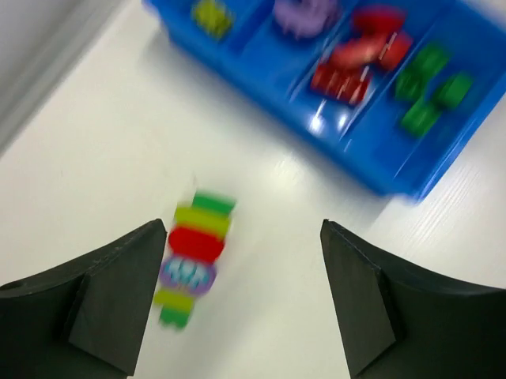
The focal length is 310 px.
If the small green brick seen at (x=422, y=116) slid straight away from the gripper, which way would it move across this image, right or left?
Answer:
right
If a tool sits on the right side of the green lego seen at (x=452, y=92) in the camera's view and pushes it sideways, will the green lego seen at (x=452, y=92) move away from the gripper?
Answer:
no
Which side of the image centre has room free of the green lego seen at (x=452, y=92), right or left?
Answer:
left
